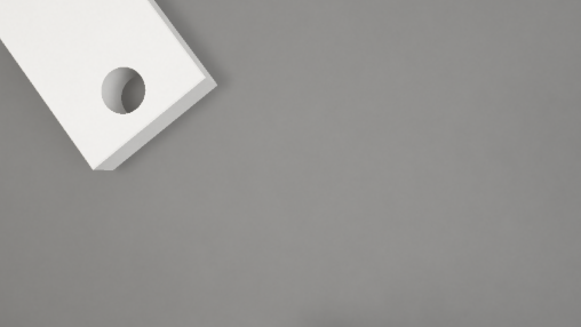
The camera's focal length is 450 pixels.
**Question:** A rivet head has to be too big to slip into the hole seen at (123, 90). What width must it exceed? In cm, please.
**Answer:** 1.6 centimetres

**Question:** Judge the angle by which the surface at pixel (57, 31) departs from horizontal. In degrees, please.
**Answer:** 0 degrees

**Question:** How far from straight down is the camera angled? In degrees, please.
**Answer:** 9 degrees

